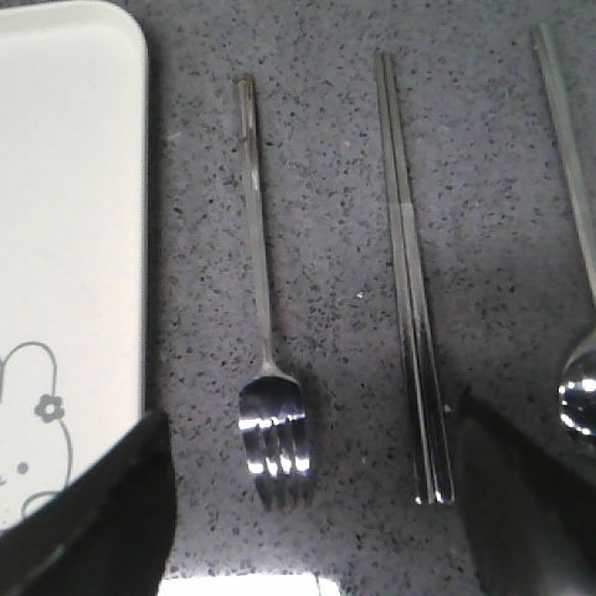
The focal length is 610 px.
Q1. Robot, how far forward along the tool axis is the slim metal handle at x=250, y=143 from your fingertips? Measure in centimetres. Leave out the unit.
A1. 17.3

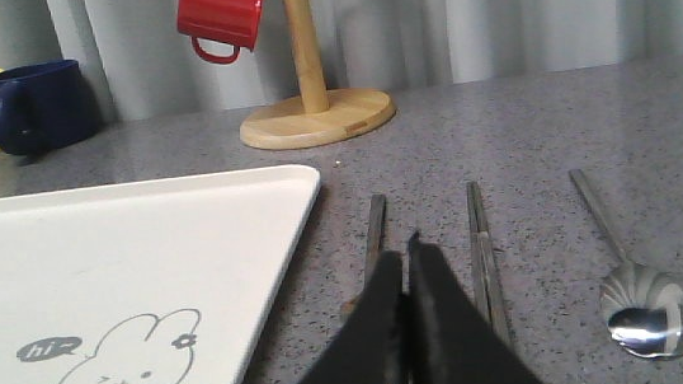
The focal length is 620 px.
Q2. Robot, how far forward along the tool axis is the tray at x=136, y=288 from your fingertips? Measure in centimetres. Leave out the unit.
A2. 20.2

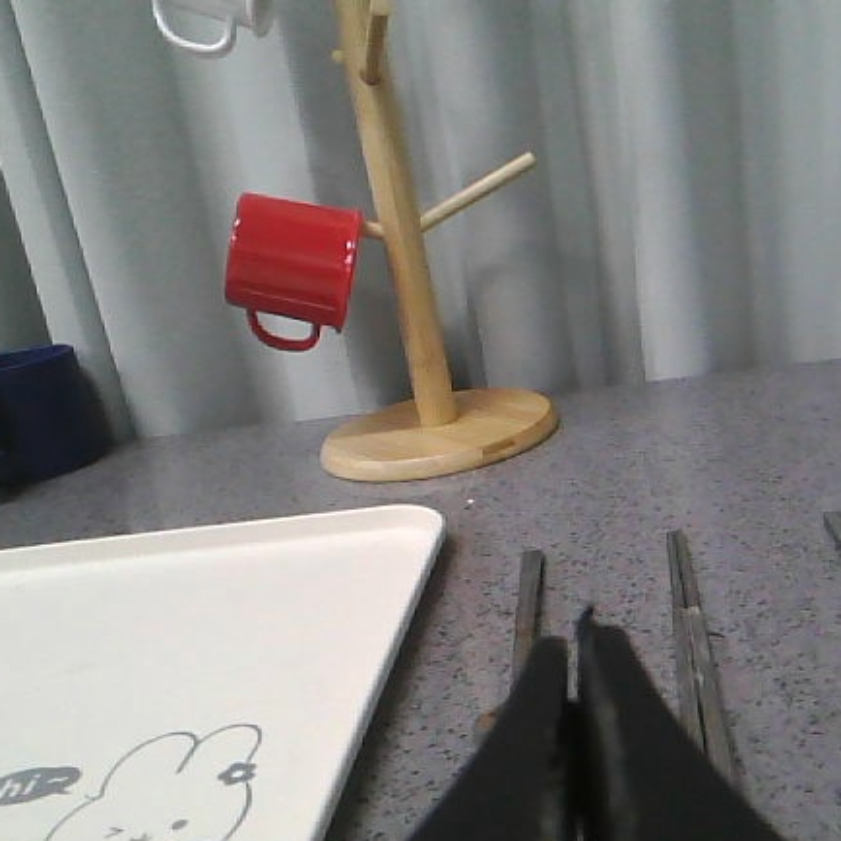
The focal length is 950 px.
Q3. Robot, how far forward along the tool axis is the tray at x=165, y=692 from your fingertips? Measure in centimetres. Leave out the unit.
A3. 20.2

